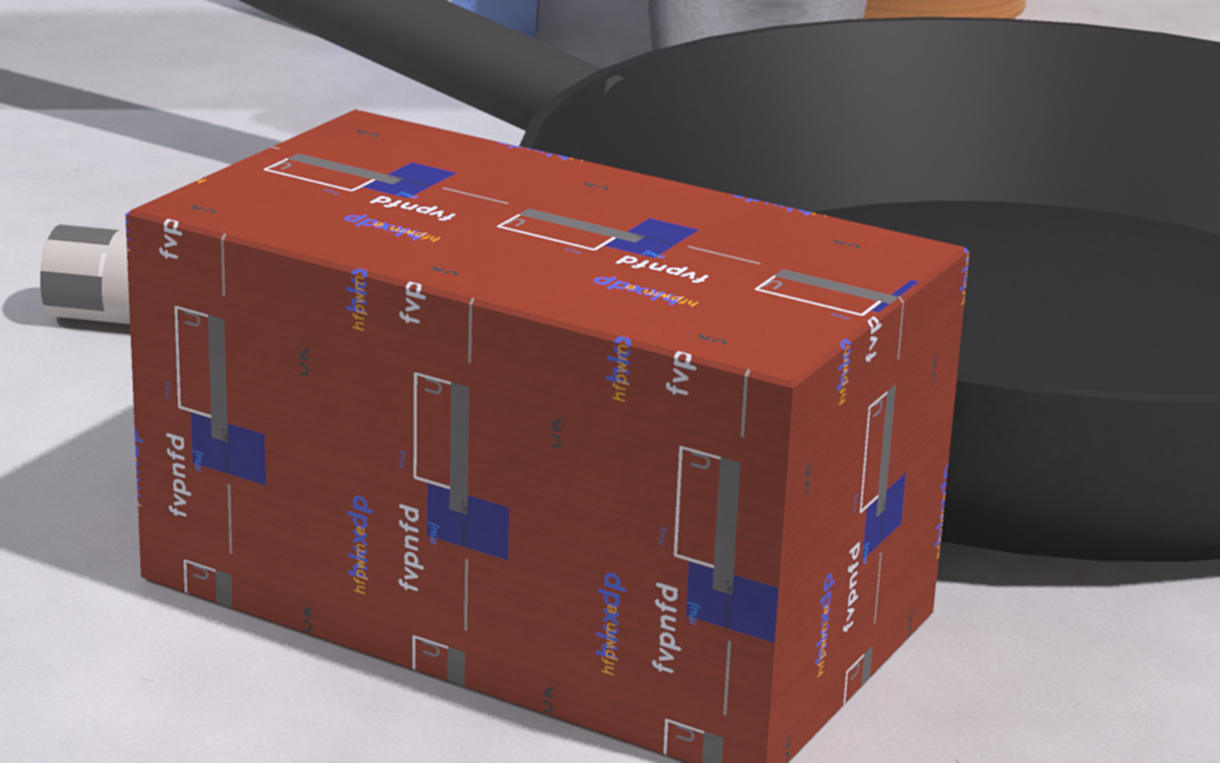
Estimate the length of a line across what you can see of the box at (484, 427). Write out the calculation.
Real size ~ 14.8 cm
Edge pixels: (131, 347), (940, 530)
Size in pixels = sqrt((940 - 131)**2 + (530 - 347)**2) = 829 px
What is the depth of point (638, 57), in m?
0.637
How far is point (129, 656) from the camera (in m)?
0.457
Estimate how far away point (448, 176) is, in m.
0.473
